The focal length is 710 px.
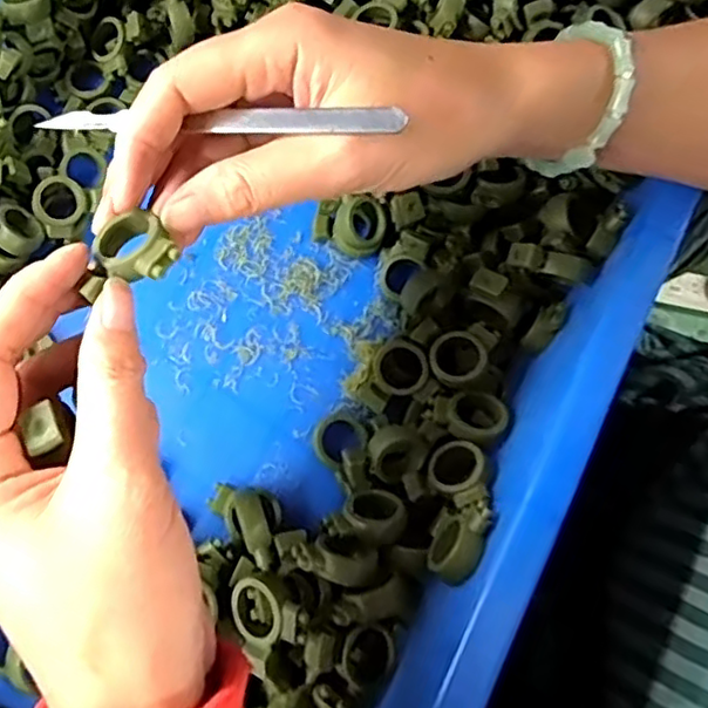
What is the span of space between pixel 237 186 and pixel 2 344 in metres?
0.090

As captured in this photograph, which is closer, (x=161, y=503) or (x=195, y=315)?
(x=161, y=503)

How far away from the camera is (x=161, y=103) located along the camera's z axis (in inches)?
8.49

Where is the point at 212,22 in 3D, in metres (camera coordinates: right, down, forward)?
(-0.078, -0.183, 0.359)

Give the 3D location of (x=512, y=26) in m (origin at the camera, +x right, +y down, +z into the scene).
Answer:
(0.078, -0.167, 0.358)

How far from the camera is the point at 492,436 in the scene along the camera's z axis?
1.134 ft

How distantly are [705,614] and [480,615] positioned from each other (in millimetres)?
108

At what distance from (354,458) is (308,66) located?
0.185 metres

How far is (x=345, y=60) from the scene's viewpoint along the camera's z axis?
0.723ft

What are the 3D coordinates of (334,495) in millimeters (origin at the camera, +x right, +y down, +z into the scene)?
(-14, 64, 360)

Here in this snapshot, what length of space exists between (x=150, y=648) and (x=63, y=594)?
0.088ft

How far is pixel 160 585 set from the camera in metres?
0.198

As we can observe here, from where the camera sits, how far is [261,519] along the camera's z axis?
326 millimetres

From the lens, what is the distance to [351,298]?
1.253 ft

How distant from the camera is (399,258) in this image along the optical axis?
1.249 ft

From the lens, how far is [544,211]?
37.0 cm

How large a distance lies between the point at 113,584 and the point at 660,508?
296 mm

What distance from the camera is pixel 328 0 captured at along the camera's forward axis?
1.178ft

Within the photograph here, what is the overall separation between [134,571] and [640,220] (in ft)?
0.902
